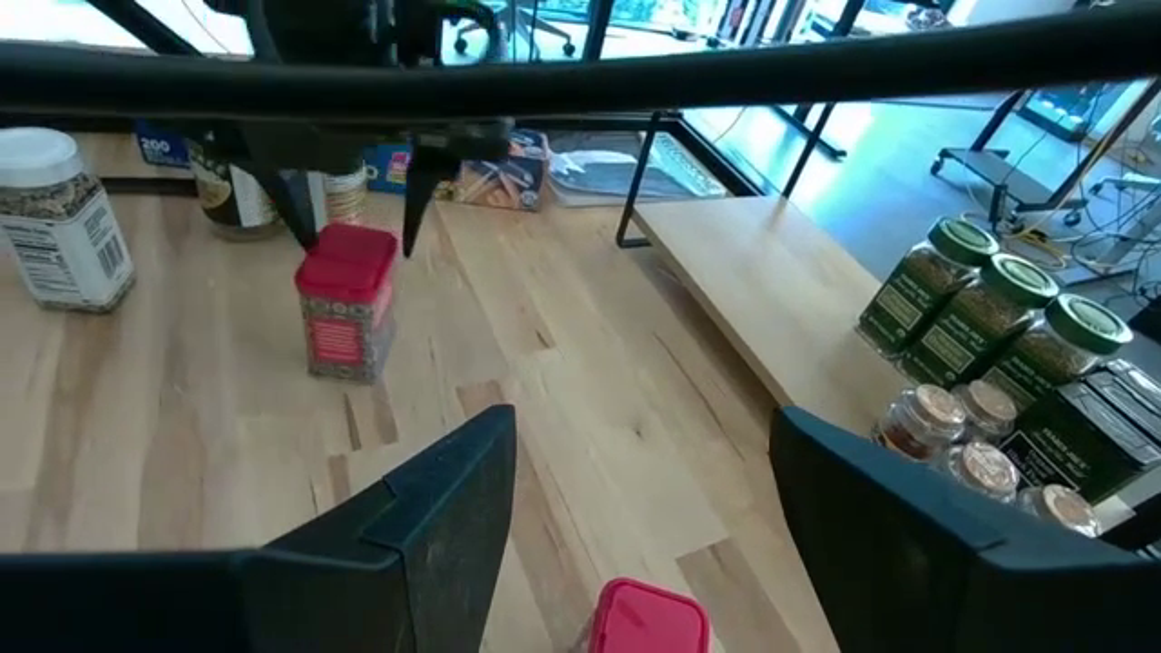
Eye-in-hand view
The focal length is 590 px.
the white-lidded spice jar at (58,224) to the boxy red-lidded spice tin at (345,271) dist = 16 cm.
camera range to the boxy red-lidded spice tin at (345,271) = 34 cm.
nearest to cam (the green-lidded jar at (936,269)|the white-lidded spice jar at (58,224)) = The white-lidded spice jar.
